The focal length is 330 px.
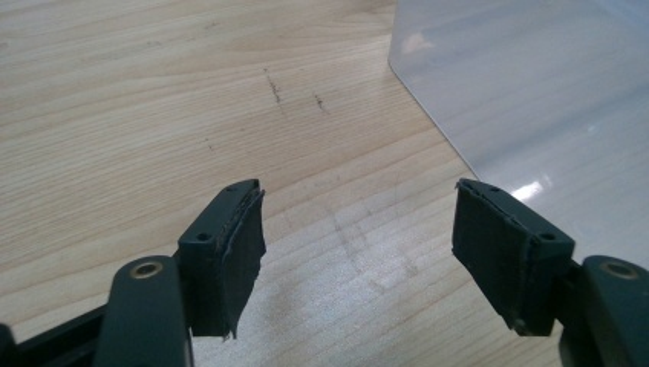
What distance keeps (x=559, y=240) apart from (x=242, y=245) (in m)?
0.069

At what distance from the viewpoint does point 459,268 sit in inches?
5.52

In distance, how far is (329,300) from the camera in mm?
134

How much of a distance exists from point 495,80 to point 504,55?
2.5 centimetres

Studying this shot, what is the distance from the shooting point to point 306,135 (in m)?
0.176

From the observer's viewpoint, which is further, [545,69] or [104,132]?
[545,69]

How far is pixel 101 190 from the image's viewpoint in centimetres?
16.0

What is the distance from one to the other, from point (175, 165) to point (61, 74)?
107 mm

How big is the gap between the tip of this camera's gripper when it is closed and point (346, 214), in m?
0.040

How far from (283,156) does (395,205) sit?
0.199 feet

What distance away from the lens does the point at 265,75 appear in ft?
0.650

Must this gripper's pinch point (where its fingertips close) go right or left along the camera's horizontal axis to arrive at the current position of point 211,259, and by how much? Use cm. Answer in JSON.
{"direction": "left", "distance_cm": 3.3}

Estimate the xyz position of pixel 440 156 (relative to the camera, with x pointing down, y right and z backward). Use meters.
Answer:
(-0.013, 0.058, -0.169)

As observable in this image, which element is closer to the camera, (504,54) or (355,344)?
(355,344)

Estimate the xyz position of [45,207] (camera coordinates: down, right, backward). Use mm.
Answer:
(11, -132, -156)

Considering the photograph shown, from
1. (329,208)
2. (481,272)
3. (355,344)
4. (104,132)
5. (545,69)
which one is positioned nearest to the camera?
(481,272)

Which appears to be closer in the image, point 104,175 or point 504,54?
point 104,175

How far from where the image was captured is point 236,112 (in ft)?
0.603

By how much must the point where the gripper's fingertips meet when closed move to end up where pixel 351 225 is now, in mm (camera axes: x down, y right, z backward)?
(12, 2, -37)

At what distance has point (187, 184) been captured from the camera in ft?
0.530

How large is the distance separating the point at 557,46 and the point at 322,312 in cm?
21.7

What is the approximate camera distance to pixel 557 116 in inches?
7.10

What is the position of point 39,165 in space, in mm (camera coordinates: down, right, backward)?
(-9, -145, -167)

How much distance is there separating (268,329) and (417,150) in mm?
109

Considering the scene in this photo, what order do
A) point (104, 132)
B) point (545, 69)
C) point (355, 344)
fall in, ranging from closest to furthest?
point (355, 344) < point (104, 132) < point (545, 69)

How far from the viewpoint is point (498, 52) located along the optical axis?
0.678ft

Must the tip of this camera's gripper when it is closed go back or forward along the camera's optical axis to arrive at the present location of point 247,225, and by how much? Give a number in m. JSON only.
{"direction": "back", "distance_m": 0.027}
